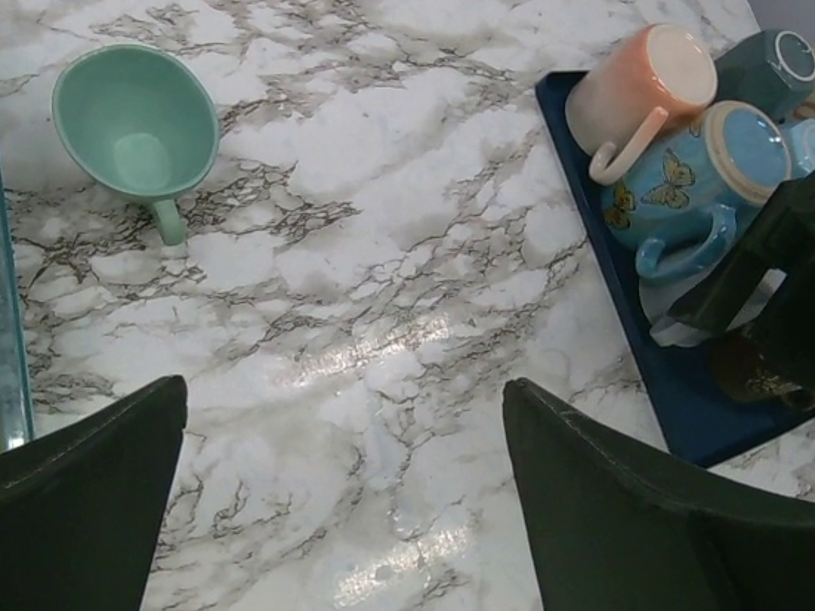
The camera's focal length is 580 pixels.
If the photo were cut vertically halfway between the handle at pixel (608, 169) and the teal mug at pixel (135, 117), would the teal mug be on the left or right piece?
left

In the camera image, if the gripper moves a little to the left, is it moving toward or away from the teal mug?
toward

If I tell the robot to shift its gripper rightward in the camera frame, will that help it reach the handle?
yes

